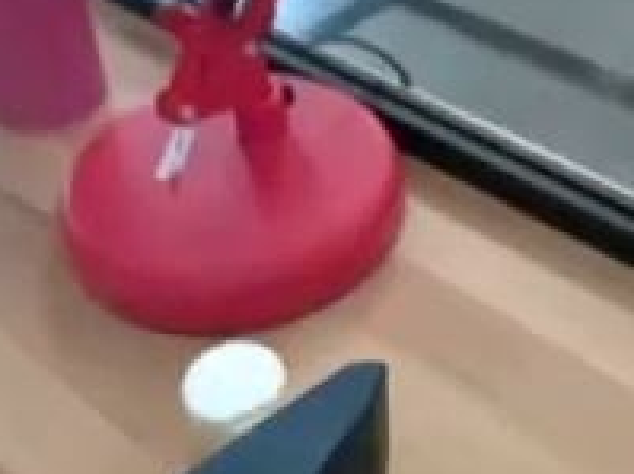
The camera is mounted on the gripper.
**Question:** What's the range from the camera to point (x=23, y=214)? Reply in plain English.
**Answer:** It's about 497 millimetres away.

**Question:** How far is point (x=571, y=294) from me, looking through this camera? Reply in plain English.
**Answer:** Estimated at 413 millimetres.

**Question:** Is point (x=517, y=322) nearer the camera than point (x=288, y=453) is?
**Answer:** no

**Question:** Can you tell how far point (x=479, y=11) is from the camera? Reply in plain English.
**Answer:** 2148 millimetres, roughly.

**Question:** Point (x=336, y=405) — depth? Reply in plain English.
**Answer:** Approximately 94 millimetres.

**Question:** Can you measure point (x=336, y=405) to point (x=288, y=453)? Reply in plain English.
**Answer:** About 11 millimetres, straight-line.

**Question:** How far away does point (x=489, y=249) sit from the point where this was shot? Reply in plain English.
**Answer:** Maybe 438 millimetres.

**Question:** how far apart point (x=571, y=294) and point (x=23, y=214)
Reply in plain English.
**Answer:** I'd say 250 millimetres.

